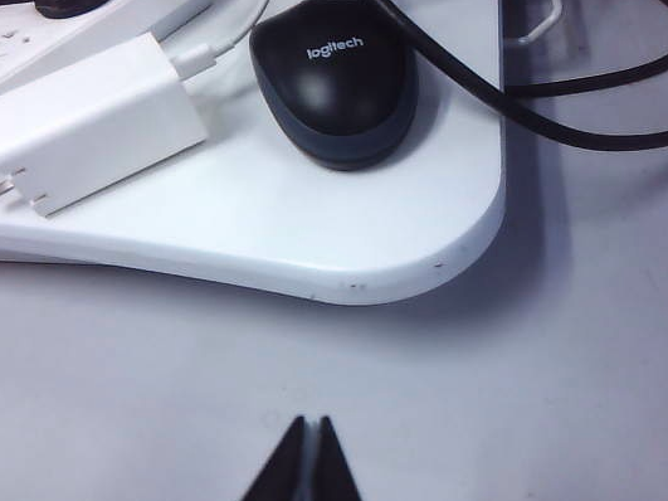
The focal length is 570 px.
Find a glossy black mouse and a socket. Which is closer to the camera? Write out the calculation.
Glossy black mouse: at (335, 81), depth ≈ 19.5 cm
Socket: at (3, 47), depth ≈ 24.6 cm
Compare the depths: 19.5 < 24.6
Closer to the camera: glossy black mouse
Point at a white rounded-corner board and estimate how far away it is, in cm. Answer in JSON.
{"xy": [369, 246], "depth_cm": 18.0}
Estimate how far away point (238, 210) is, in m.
0.199
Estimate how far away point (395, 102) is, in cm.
19.9
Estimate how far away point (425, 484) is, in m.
0.182
